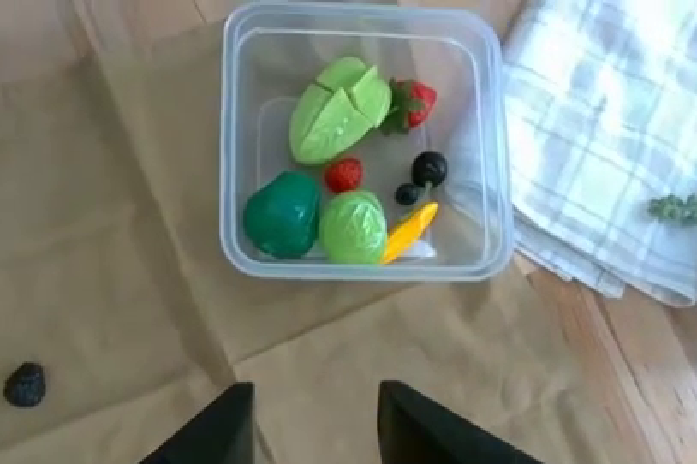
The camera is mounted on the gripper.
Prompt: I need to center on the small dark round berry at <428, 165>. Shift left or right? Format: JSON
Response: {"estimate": "right"}

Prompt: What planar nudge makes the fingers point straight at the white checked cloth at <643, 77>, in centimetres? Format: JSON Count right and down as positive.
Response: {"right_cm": 26.4, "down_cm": -7.4}

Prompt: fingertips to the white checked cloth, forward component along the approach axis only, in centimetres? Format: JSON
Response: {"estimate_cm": 34.6}

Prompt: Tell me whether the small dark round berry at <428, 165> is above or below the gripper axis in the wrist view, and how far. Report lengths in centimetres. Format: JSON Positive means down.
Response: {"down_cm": -1.6}

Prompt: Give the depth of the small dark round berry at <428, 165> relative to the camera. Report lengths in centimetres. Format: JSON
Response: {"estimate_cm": 37.2}

